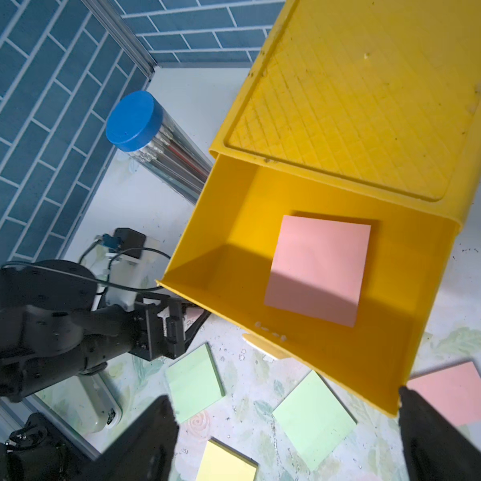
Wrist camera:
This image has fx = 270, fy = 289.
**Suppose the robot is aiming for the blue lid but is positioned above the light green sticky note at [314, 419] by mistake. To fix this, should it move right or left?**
Left

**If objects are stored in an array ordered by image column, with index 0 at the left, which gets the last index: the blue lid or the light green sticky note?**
The light green sticky note

